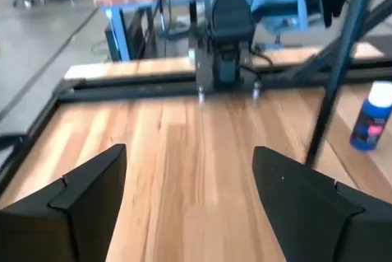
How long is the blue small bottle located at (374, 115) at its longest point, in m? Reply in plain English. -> Best guess, 0.10 metres.
